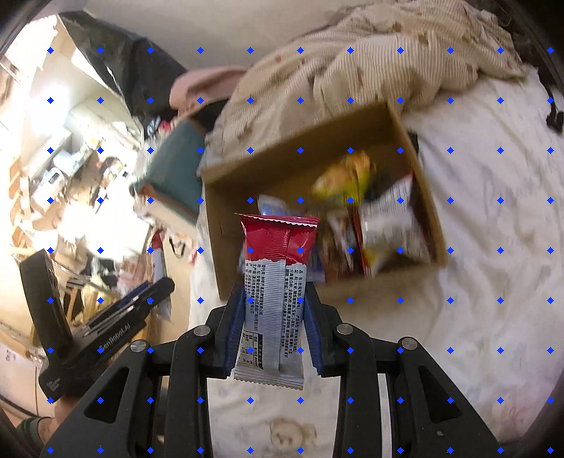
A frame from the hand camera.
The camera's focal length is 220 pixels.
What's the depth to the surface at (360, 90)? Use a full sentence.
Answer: The camera sees the surface at (360, 90) at a depth of 0.339 m.
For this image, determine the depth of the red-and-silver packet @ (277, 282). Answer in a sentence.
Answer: The camera's distance to the red-and-silver packet @ (277, 282) comes out to 0.108 m.
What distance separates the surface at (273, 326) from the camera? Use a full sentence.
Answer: Looking through the camera, the surface at (273, 326) is about 0.107 m away.
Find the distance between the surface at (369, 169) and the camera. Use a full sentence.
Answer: The surface at (369, 169) appears at a camera distance of 0.205 m.
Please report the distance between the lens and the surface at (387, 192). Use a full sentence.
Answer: The photo places the surface at (387, 192) at a depth of 0.203 m.
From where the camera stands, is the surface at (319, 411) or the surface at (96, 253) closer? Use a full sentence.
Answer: Comparing the surface at (319, 411) and the surface at (96, 253), the smaller distance from the camera belongs to the surface at (319, 411).
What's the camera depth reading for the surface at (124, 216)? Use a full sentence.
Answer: From the lens, the surface at (124, 216) is about 2.304 m away.
